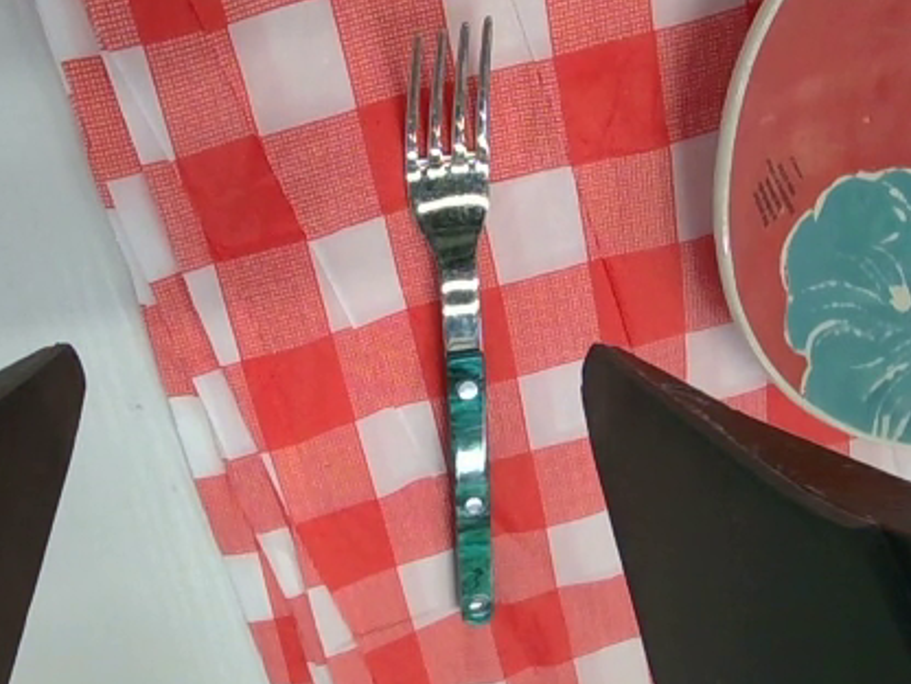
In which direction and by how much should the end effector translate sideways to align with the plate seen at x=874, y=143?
Right: 6.2 inches.
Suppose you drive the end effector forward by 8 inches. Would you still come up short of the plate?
No.
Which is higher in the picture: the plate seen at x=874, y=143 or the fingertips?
The plate seen at x=874, y=143.
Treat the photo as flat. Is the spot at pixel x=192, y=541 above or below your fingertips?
Below.
